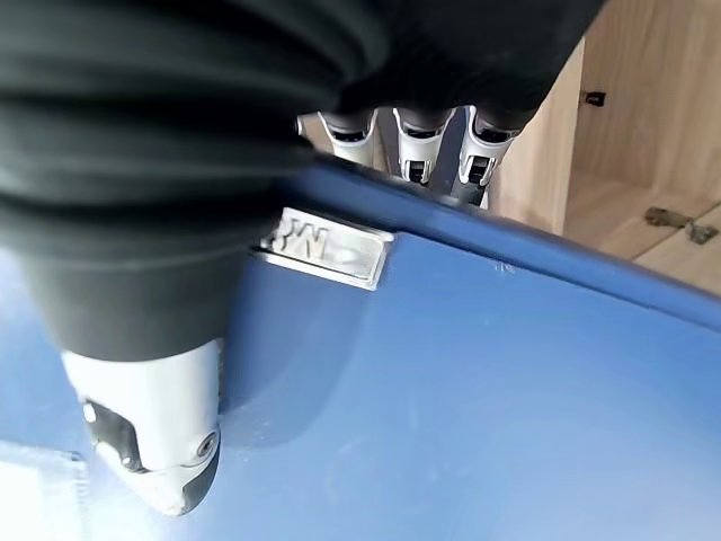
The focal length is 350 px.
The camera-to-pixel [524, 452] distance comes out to 11.8 cm.
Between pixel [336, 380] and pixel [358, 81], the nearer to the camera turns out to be pixel [358, 81].
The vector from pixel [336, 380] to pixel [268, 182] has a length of 6.8 cm.
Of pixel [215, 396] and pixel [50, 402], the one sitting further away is pixel [50, 402].
